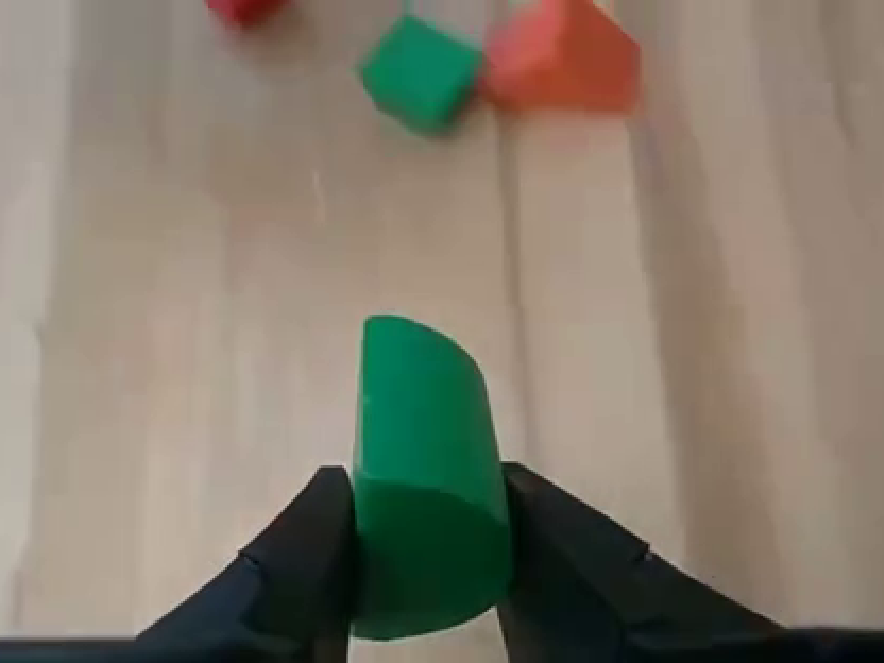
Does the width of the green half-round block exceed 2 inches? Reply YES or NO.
NO
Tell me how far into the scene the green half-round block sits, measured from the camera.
Somewhere near 3.5 inches.
